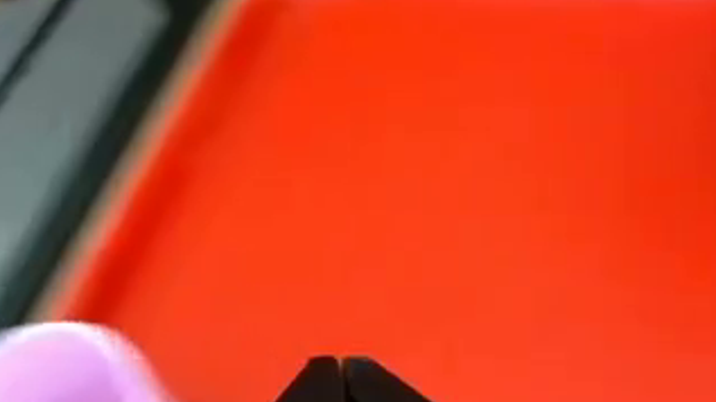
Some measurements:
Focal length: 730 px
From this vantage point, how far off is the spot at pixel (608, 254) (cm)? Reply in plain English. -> Close to 34.0 centimetres.
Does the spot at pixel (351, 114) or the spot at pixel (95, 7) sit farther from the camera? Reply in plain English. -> The spot at pixel (95, 7), I'd say.
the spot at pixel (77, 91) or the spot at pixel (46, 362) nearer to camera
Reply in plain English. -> The spot at pixel (46, 362) is nearer.
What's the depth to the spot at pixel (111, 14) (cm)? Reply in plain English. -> Somewhere near 213.9 centimetres.
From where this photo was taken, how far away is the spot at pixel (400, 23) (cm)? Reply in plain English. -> That's 46.0 centimetres.
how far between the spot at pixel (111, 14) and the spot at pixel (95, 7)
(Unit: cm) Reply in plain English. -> Just about 8.3 centimetres.
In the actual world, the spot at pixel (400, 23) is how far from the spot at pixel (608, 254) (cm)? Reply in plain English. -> Estimated: 19.7 centimetres.
